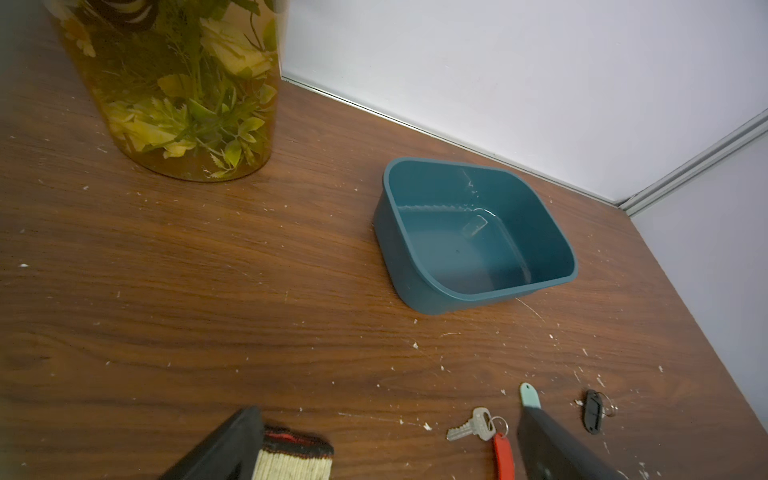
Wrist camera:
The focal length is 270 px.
Seen from the wrist camera, the red tag at (505,465) sits off the gripper axis vertically, at 6.7 inches down.
The approach-axis offset between the TCP and the teal storage box at (473,242) is 11.2 inches.
Measured left/right from the fingertips, the red tag at (505,465) sits 4.2 inches to the right.
Only counting the approach direction, the red tag at (505,465) is forward of the fingertip plane by 2.8 inches.
